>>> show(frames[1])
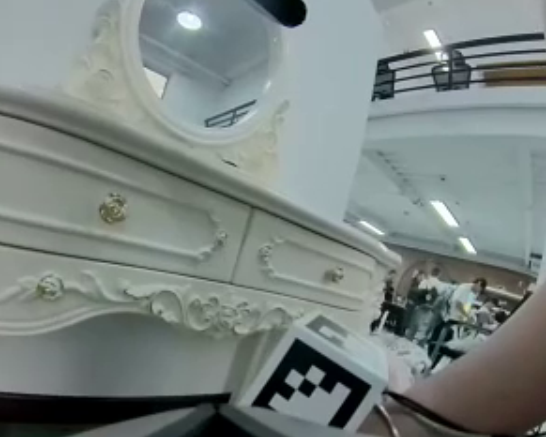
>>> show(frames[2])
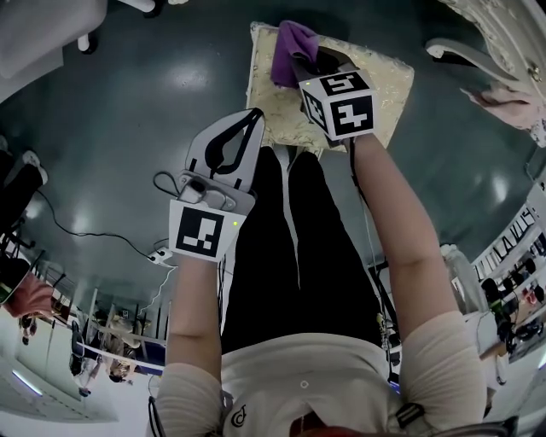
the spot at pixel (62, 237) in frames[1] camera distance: 0.231m.
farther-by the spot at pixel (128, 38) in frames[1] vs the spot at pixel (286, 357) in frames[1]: 0.441m.
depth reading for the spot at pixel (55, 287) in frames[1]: 0.220m.
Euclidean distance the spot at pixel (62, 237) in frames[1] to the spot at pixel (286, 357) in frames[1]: 0.239m.
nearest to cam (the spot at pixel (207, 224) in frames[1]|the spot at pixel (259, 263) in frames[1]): The spot at pixel (207, 224) in frames[1].
